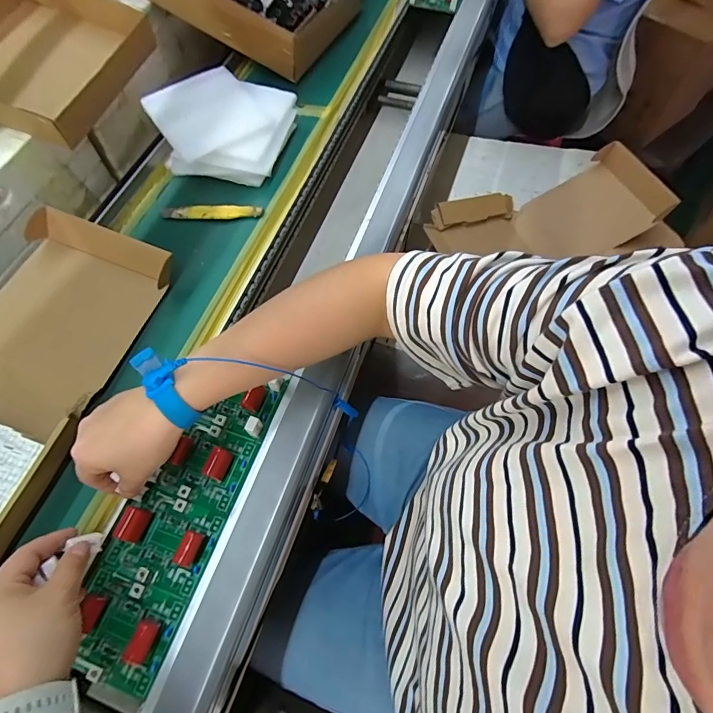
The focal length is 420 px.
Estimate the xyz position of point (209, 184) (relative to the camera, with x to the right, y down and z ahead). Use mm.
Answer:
(-195, -229, 552)

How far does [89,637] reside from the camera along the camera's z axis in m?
0.345

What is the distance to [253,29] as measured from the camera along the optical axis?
1.974 ft

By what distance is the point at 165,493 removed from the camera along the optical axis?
39.5 centimetres

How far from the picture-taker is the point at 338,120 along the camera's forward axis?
0.614 m

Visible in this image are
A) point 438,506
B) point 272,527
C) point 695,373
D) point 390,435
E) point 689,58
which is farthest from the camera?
point 689,58

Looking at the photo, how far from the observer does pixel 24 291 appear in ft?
1.457

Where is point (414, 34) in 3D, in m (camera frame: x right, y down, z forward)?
(0.107, -0.594, 0.773)

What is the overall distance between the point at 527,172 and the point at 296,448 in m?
0.798

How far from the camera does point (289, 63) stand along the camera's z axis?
624 millimetres

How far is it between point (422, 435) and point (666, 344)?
0.380m

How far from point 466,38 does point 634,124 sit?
3.163ft

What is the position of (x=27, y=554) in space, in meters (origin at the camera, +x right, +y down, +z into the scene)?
(-0.243, 0.146, 0.302)

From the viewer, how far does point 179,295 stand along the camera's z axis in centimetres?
49.2

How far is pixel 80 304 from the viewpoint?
0.453m

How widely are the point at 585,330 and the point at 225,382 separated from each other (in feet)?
0.818

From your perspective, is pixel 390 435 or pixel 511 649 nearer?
pixel 511 649

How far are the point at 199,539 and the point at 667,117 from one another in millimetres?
1809

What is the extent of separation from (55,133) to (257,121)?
0.243 m

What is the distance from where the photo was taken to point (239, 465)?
1.330ft

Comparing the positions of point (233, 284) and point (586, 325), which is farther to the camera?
point (233, 284)

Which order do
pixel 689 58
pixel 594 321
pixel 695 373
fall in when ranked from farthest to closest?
1. pixel 689 58
2. pixel 594 321
3. pixel 695 373

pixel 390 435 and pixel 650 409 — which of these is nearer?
pixel 650 409
